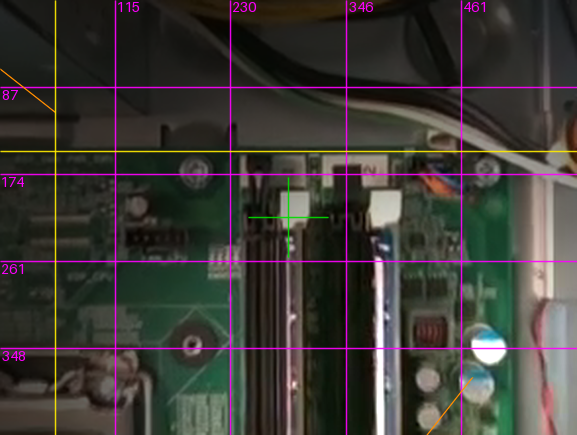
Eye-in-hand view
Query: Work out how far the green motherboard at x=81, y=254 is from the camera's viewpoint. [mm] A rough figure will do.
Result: Maybe 193 millimetres.
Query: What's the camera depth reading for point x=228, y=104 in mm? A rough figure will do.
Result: That's 202 millimetres.
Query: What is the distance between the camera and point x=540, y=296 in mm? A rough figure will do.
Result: I'd say 208 millimetres.
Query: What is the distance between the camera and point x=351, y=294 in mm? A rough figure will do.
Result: Point x=351, y=294 sits about 185 millimetres away.
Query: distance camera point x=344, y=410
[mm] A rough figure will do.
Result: About 177 millimetres.
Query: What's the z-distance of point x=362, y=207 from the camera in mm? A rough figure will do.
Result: It's about 182 millimetres away.
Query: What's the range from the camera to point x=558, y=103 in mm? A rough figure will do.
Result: Roughly 202 millimetres.
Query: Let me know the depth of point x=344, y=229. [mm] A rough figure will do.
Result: 185 millimetres or so.
